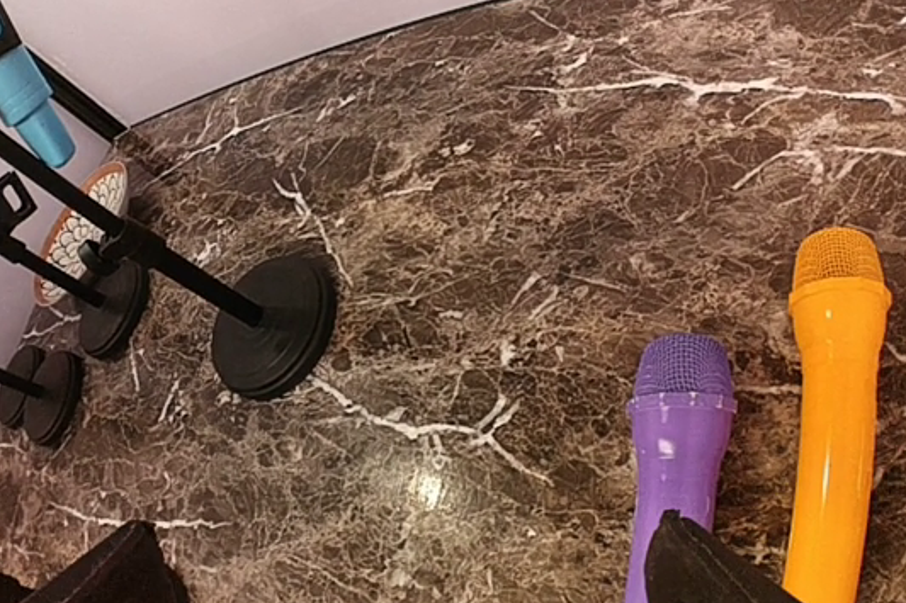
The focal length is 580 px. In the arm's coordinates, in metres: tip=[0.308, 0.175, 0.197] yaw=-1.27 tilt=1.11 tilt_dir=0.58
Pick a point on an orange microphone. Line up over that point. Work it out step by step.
Orange microphone: at (838, 303)
Spot straight below the gripper: (608, 578)
Error right in the image ~ 0.123 m
Error up in the image ~ 0.086 m
Image right, in the arm's axes = (cos(yaw), sin(yaw)) = (cos(-1.27), sin(-1.27)) = (0.296, -0.955)
Image up, in the arm's axes = (-sin(yaw), cos(yaw)) = (0.955, 0.296)
Move = error right * image right + error up * image up = 0.123 * (0.296, -0.955) + 0.086 * (0.955, 0.296) = (0.119, -0.092) m
Target = tip + move = (0.308, 0.175) + (0.119, -0.092) = (0.427, 0.083) m
Length of the move = sqrt(0.119**2 + (-0.092)**2) = 0.150 m
Lined up before the move (within 0.02 m)? 0.150 >= 0.02, so no
